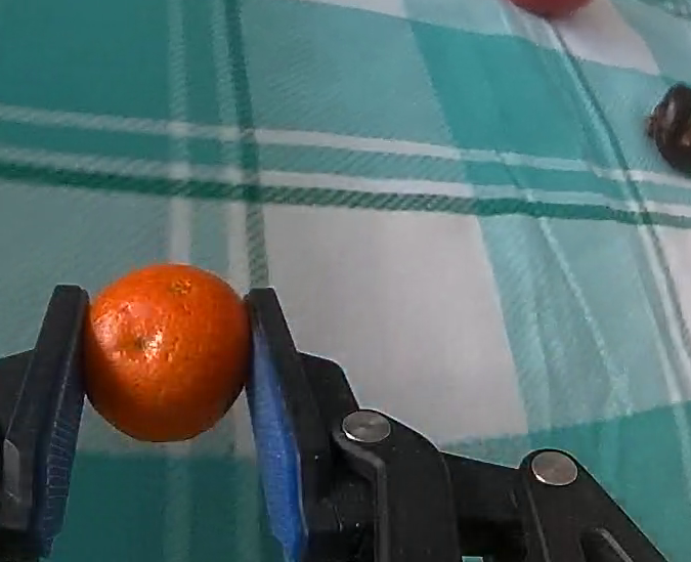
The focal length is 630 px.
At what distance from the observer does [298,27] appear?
234mm

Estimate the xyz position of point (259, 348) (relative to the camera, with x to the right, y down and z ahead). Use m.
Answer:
(-0.014, 0.011, 0.106)

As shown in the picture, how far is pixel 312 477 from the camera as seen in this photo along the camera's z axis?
78mm

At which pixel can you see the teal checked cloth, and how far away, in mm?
(65, 40), 192 mm

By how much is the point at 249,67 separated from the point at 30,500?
0.593 ft

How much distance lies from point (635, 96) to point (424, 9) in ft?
0.414

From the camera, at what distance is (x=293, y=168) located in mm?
200

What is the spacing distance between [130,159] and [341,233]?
2.69 inches

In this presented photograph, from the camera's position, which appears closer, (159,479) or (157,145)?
(159,479)

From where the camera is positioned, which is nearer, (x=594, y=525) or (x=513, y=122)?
(x=594, y=525)

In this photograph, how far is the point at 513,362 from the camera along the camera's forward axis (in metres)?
0.195

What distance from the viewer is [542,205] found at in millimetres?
232

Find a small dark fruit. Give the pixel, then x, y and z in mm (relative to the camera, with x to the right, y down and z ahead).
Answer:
(681, 127), at (165, -60, 267)

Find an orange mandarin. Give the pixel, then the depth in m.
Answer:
(168, 351), 0.102 m

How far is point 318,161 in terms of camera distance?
0.672 ft

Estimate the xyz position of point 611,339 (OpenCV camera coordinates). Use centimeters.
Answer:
(9.6, 2.4, 21.4)

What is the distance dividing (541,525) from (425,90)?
0.650ft

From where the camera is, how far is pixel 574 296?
21.6 centimetres

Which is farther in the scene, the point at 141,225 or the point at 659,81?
the point at 659,81

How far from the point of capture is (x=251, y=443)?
0.156 m
